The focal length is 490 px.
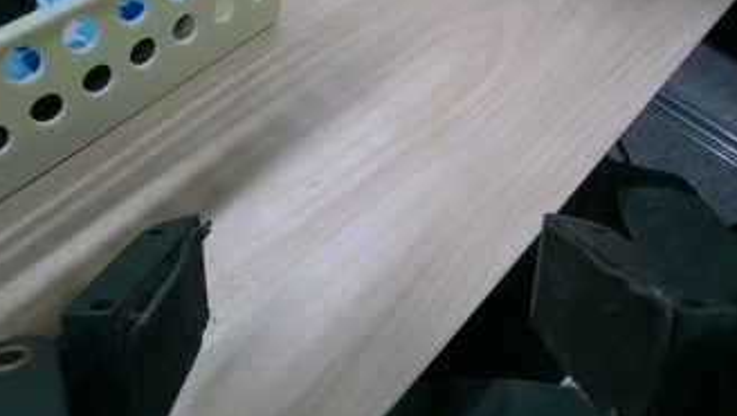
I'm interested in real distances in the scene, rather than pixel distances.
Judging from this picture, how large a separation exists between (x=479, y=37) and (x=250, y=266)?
0.130m

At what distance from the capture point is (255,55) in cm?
16.9

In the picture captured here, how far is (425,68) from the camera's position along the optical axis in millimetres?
181

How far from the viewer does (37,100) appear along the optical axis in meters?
0.112

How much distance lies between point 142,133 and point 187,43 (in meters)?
0.030

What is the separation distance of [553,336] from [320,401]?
0.187 ft

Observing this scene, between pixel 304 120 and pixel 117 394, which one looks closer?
pixel 117 394

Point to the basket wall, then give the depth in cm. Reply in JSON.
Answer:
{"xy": [57, 84], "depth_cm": 11.4}

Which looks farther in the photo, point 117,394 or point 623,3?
point 623,3

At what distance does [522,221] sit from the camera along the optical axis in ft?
0.508

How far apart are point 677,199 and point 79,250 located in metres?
0.295

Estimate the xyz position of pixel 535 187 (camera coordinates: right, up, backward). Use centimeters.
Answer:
(5.4, 0.7, -16.2)

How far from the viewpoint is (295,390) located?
11.7 cm

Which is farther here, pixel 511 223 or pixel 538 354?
pixel 538 354

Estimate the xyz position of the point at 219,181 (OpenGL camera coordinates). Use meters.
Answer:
(-0.044, 0.008, -0.141)

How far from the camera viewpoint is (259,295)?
0.126 metres

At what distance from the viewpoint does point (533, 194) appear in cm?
16.1

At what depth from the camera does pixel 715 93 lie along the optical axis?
125.0cm
